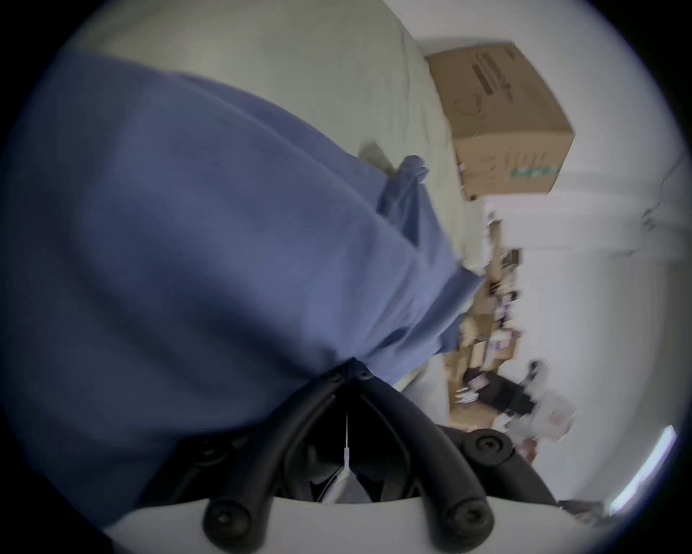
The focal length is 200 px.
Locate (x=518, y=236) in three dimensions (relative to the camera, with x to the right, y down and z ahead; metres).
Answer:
(2.079, -0.503, 1.880)

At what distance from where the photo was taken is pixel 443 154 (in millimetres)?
317

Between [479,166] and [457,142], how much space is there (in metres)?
0.200

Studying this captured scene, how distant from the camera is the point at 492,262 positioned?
135.0 centimetres

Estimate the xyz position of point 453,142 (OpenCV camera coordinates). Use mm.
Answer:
(374, -473, 552)

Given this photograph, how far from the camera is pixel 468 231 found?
2.178 ft

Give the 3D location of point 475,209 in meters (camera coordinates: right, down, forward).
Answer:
(0.483, -0.256, 0.646)

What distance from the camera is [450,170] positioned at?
37.8 cm

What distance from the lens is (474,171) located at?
695mm

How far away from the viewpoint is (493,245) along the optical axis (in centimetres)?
138.5

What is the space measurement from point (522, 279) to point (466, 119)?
235.6cm

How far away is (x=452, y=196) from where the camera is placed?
36.8 centimetres

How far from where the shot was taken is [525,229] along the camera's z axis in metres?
1.812

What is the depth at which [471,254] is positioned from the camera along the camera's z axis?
2.151 feet
